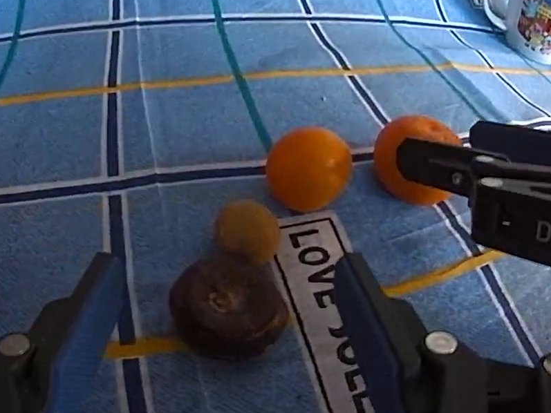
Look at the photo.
**To move the dark brown round fruit at (227, 306) onto the spot of the smaller orange at (311, 159) by the shortest path, which way does it go in the image, right or left?**
right

**To approach the dark brown round fruit at (227, 306) from the side away from the smaller orange at (311, 159), do I come in from the left or right, in the camera view?**
left

